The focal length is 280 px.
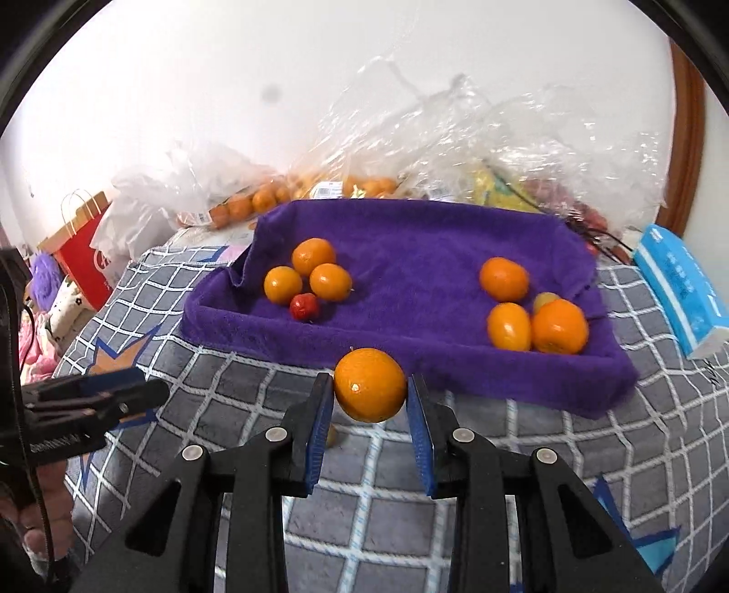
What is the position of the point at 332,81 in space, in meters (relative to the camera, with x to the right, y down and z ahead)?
(-0.059, -0.363, 0.333)

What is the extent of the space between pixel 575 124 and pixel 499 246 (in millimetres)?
206

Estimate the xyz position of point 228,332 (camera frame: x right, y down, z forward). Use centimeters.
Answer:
(-11.2, 1.7, 20.2)

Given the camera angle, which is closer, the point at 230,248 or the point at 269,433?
the point at 269,433

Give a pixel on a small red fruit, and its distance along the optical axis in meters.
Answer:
(304, 306), 0.214 meters

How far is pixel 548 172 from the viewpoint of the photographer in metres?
0.253

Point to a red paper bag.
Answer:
(87, 255)

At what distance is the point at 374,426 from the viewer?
16.4 cm

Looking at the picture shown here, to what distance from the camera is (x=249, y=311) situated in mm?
242

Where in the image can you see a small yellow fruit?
(546, 299)

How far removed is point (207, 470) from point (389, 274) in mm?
225

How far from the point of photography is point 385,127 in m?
0.335

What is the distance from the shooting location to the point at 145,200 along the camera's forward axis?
0.264 m

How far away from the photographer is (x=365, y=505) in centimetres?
12.7

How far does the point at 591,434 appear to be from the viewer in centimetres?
12.9

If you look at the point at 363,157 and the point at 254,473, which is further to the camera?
the point at 363,157

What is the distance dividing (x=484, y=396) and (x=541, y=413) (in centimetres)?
4.3

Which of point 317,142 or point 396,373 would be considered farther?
point 317,142

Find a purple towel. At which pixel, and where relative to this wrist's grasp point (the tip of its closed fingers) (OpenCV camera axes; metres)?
[410, 255], offset (0.041, -0.094, 0.153)

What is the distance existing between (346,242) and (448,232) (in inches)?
4.56

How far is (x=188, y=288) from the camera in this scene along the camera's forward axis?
0.288m

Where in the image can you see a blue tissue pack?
(684, 291)
